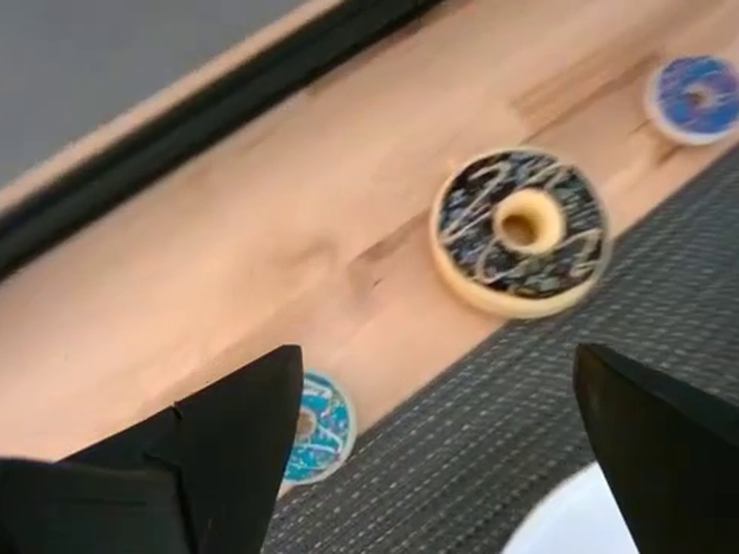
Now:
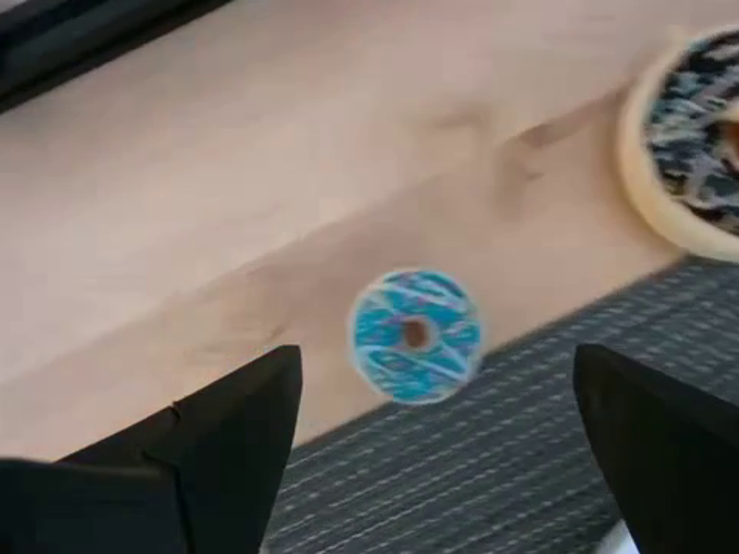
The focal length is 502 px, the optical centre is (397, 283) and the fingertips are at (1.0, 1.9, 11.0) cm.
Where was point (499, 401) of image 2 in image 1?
[384, 469]
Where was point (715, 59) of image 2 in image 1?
[475, 178]
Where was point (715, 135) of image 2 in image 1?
[490, 229]
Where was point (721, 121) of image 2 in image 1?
[491, 219]
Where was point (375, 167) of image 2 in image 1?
[254, 295]
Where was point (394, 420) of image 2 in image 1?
[298, 502]
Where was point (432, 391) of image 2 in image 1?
[316, 467]
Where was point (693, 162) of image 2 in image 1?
[476, 251]
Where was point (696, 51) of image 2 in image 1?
[462, 175]
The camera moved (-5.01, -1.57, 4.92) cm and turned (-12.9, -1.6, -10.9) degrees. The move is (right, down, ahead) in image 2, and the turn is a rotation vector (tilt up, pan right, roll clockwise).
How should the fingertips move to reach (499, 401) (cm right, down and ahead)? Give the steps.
In image 1: (384, 469)
Lens distortion: small
Without the rotation = (384, 469) rotated by (12.9, 1.6, 10.9) degrees = (376, 345)
Parallax in x = 376 - 499 = -123 px
Pixels from centre = 376 - 397 = -21 px
Depth = (focal length · move right - pixels from centre · move ahead) / parallax = (502 · (-5.01) - (-21) · 4.92) / (-123) = (-2515.02 - (-103.32)) / (-123) = -2411.7 / (-123) = 19.6 cm
Right of the camera = (x - centre x) · depth / focal length = (499 - 397) · 19.6 / 502 = 4.0 cm
Down from the camera = (y - centre y) · depth / focal length = (401 - 283) · 19.6 / 502 = 4.6 cm
Offset = (right, down, depth) - fingertips = (4.0, 4.6, 19.6) - (1.0, 1.9, 11.0) = (3.0, 2.7, 8.6) cm
Between the fingers? no
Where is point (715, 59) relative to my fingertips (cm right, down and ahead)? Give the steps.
In image 1: (475, 178)
Lens distortion: small
Without the rotation = (475, 178) rotated by (12.9, 1.6, 10.9) degrees = (527, 72)
Parallax in x = 527 - 715 = -188 px
Pixels from centre = 527 - 397 = 130 px
Depth = (focal length · move right - pixels from centre · move ahead) / parallax = (502 · (-5.01) - 130 · 4.92) / (-188) = (-2515.02 - 639.6) / (-188) = -3154.62 / (-188) = 16.8 cm
Right of the camera ≈ 10.8 cm
Down from the camera ≈ -7.6 cm
Offset = (right, down, depth) - fingertips = (10.8, -7.6, 16.8) - (1.0, 1.9, 11.0) = (9.8, -9.5, 5.8) cm
Between the fingers? no
